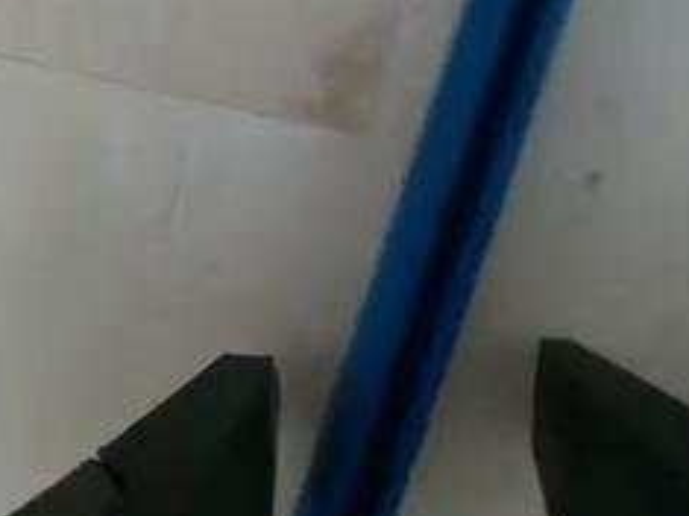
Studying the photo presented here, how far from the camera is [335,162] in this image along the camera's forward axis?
9.7 cm

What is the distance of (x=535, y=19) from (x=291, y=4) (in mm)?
24

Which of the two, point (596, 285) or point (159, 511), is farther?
point (596, 285)

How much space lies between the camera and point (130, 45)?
0.316 feet

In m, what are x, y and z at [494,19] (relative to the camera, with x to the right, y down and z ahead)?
(0.015, -0.024, 0.093)

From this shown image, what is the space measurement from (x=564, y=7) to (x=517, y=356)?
0.035 metres

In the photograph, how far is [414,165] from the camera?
0.319 ft

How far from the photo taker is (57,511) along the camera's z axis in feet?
0.219

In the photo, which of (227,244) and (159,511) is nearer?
(159,511)

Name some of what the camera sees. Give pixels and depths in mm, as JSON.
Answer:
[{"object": "slim blue handle", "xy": [444, 227], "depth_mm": 97}]

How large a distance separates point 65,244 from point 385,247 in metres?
0.033

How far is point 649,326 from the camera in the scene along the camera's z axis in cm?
9.5

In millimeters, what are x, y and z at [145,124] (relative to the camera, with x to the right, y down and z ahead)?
(-20, -14, 96)

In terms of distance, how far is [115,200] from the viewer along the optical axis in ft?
0.316

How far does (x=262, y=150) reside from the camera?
96 millimetres

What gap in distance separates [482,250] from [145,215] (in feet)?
0.113

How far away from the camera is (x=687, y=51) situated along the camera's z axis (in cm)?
9.0

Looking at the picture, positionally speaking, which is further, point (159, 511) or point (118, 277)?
point (118, 277)
